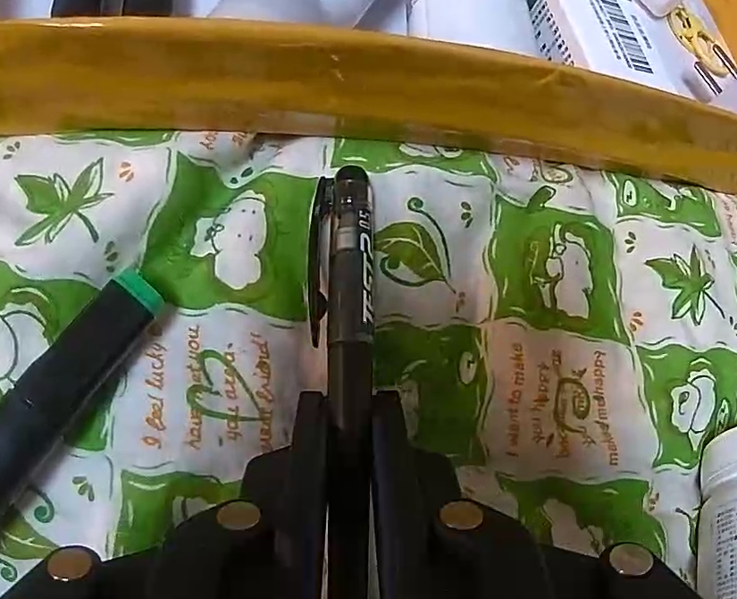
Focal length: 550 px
(1) need distance the black pen at (348, 324) to the green-patterned bedspread at (552, 252)
Reply in plain English.
Solution: The Euclidean distance from the black pen at (348, 324) to the green-patterned bedspread at (552, 252) measures 63 millimeters.
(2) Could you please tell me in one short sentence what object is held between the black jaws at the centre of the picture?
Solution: It is a dark pen with a clip.
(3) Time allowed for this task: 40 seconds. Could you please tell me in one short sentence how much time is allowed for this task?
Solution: The time allowed is 40 seconds.
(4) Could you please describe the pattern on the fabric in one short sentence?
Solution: The fabric has green and white squares with leaves, cartoon figures and orange writing.
(5) depth of the spot at pixel (32, 518)
Reply in plain English.
Solution: The photo places the spot at pixel (32, 518) at a depth of 93 millimeters.
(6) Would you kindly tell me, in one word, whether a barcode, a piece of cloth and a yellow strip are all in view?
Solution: Yes
(7) Compute the norm of the vector from the point at (283, 88) to the spot at pixel (10, 435). Reply in plain English.
Solution: Going straight from the point at (283, 88) to the spot at pixel (10, 435) covers 93 millimeters.
